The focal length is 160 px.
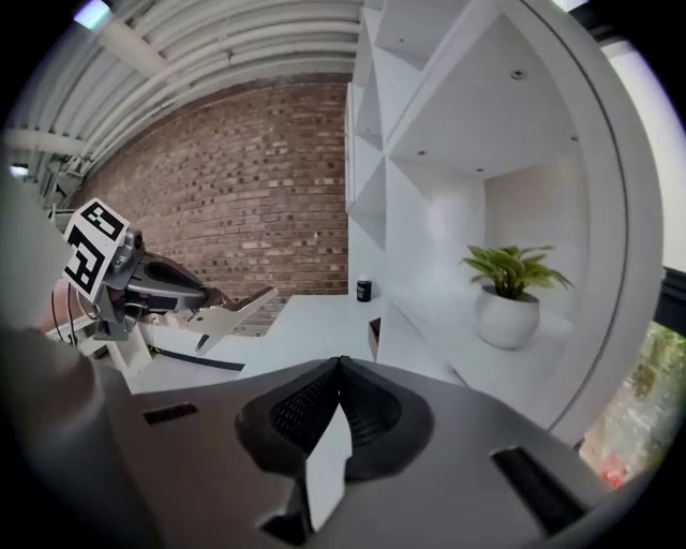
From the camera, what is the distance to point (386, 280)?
0.285 meters

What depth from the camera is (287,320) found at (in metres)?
0.676

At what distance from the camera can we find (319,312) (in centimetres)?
76.1

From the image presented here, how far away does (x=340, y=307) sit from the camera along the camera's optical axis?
2.701ft

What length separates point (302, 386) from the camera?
0.212ft

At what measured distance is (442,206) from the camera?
0.827 ft

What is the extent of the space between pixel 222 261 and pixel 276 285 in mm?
449

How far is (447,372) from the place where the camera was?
0.341 m

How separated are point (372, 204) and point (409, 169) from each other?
0.433 metres

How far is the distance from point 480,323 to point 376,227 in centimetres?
86.9

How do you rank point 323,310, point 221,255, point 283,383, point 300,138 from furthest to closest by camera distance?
point 221,255
point 300,138
point 323,310
point 283,383

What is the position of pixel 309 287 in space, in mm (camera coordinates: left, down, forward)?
(235, 70, 1110)

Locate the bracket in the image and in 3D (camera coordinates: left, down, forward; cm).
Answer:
[232, 314], at (15.5, 5.2, 19.8)

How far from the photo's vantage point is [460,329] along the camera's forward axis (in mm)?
135

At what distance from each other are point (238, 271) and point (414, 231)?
46.31 inches

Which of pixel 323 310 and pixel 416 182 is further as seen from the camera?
pixel 323 310

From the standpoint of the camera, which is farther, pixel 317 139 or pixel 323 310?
pixel 317 139

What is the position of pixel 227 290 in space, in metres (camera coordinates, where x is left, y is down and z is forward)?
(0.868, 0.091, 1.071)
